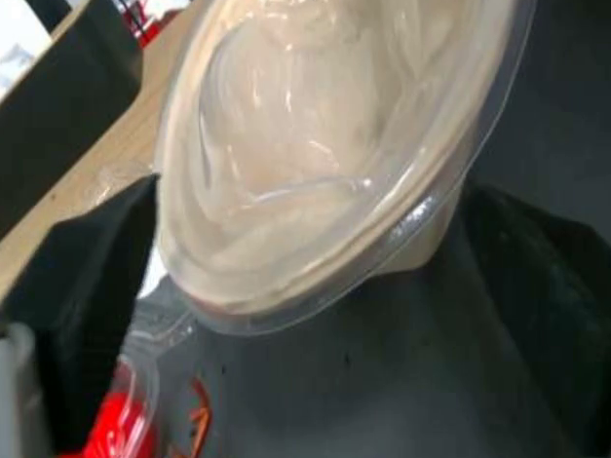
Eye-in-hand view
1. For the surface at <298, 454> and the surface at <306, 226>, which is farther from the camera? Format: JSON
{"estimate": "surface at <298, 454>"}
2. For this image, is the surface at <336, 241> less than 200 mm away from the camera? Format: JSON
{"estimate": true}
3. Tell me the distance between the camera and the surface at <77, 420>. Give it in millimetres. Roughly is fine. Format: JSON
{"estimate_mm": 87}
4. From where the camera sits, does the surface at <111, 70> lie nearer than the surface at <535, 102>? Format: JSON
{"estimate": false}
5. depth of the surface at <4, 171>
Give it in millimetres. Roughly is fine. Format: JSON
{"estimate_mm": 437}
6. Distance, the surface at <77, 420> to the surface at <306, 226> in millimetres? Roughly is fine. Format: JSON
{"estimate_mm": 69}
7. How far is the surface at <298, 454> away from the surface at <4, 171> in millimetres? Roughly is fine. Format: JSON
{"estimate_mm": 408}
